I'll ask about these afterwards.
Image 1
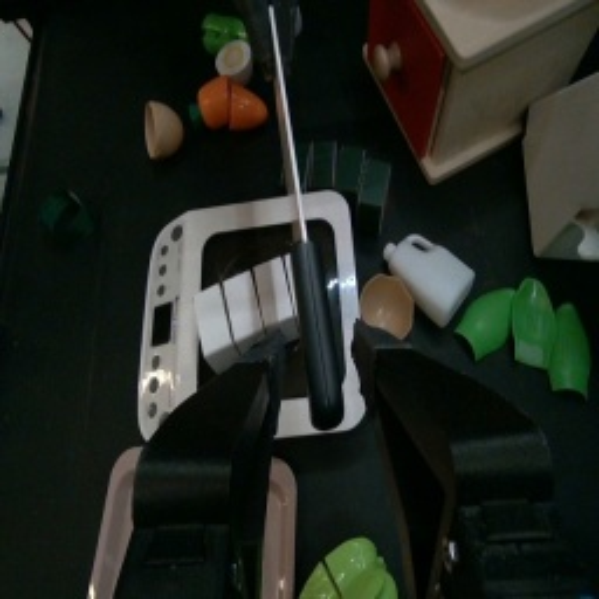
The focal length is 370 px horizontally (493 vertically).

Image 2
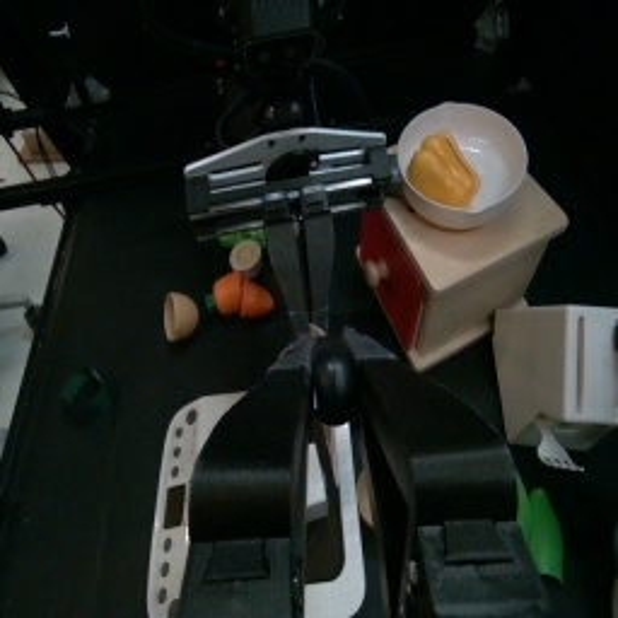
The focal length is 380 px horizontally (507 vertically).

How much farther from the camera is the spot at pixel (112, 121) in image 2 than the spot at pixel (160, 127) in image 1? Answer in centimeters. 32.2
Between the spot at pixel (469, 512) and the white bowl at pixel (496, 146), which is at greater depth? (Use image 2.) white bowl at pixel (496, 146)
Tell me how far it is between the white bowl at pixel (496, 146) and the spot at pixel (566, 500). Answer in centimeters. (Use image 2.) 25.6
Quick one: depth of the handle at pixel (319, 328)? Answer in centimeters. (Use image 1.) 14.9
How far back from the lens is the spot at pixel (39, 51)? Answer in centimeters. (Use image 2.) 61.6
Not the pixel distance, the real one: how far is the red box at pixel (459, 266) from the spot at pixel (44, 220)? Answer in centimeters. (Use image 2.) 172.8
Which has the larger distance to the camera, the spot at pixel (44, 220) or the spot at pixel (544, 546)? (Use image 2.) spot at pixel (44, 220)
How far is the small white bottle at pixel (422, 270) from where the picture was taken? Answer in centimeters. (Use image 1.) 29.3
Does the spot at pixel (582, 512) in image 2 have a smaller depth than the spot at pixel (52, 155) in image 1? yes
